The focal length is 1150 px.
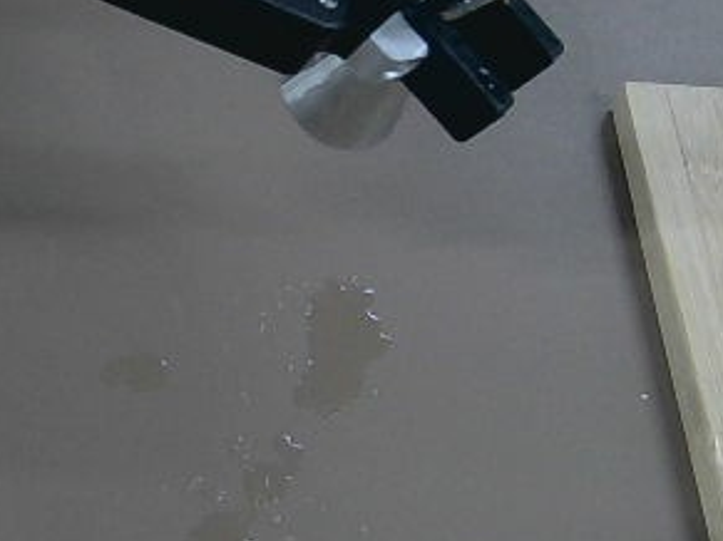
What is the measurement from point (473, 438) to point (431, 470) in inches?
0.87

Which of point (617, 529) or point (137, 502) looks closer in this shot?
point (137, 502)

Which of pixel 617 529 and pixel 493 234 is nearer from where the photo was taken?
pixel 617 529

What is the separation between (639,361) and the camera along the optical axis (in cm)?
46.9

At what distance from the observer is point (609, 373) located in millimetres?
463

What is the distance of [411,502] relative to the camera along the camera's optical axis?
417 millimetres

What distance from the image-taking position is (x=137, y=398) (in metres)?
0.421

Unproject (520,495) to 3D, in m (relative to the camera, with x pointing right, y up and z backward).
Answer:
(0.058, -0.083, -0.426)

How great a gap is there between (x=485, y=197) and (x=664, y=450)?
0.430 feet

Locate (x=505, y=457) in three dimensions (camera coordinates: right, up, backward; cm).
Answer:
(5.4, -7.1, -43.4)

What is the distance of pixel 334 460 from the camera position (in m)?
0.421

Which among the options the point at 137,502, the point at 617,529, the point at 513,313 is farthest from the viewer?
the point at 513,313

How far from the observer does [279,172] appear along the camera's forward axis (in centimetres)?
49.1

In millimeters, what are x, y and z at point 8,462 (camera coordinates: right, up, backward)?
(-124, -68, -398)

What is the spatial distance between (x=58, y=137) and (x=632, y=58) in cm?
27.6

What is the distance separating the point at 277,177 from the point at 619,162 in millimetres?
157

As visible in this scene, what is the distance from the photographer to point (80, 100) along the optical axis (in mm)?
494

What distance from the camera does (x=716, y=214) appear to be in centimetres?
49.6

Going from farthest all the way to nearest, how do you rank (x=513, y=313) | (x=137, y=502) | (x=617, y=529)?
(x=513, y=313), (x=617, y=529), (x=137, y=502)

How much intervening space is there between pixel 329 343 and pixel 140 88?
14.9 cm

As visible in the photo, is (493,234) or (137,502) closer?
(137,502)

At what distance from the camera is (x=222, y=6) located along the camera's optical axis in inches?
10.90

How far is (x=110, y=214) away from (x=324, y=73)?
187 mm
